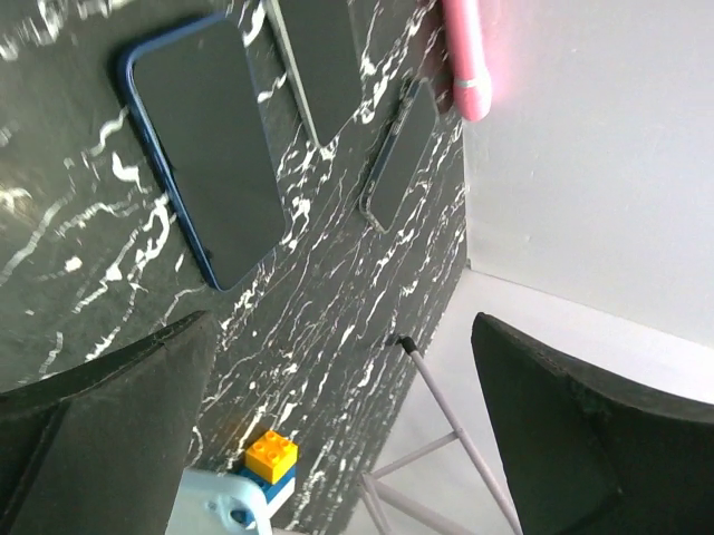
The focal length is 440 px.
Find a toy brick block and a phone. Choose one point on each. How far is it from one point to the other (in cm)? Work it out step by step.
Toy brick block: pixel (271, 456), depth ≈ 36.5 cm
Phone: pixel (184, 78), depth ≈ 20.6 cm
Difference in the image plane ≈ 24.7 cm
Depth difference = 36.5 − 20.6 = 15.9 cm
Distance = √(difference in the image plane² + depth difference²) = √(24.7² + 15.9²) = 29.4 cm
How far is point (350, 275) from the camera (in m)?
0.447
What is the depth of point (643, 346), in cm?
79.8
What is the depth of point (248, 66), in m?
0.236
